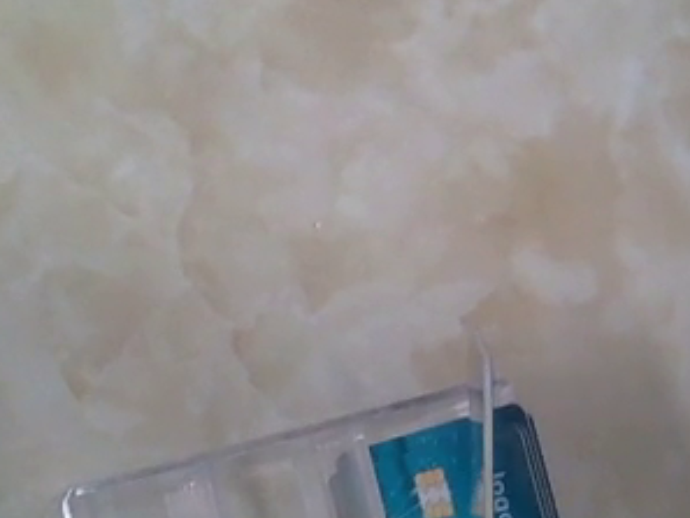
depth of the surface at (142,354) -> 25.8 centimeters.
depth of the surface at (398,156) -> 27.3 centimeters.
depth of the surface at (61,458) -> 25.1 centimeters.
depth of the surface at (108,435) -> 25.3 centimeters.
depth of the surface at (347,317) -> 26.1 centimeters.
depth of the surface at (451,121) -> 27.6 centimeters.
